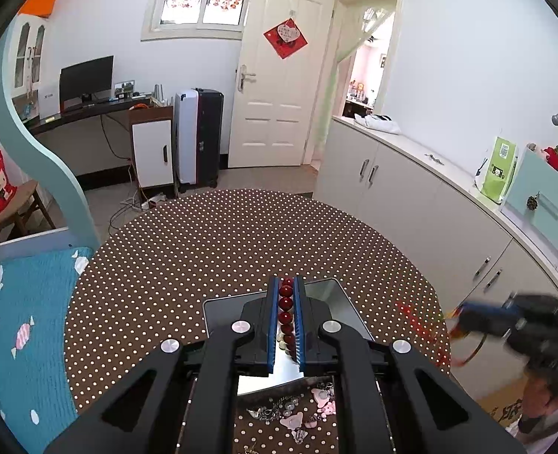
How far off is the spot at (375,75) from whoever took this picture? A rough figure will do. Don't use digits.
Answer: Three hundred thirty-six centimetres
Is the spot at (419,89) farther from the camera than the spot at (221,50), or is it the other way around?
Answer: The spot at (221,50)
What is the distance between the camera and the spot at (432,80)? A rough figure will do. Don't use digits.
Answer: Ninety-seven centimetres
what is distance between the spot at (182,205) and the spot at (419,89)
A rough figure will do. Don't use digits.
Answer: One hundred fifty-four centimetres
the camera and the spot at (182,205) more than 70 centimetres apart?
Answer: No
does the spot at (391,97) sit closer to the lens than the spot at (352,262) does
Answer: No
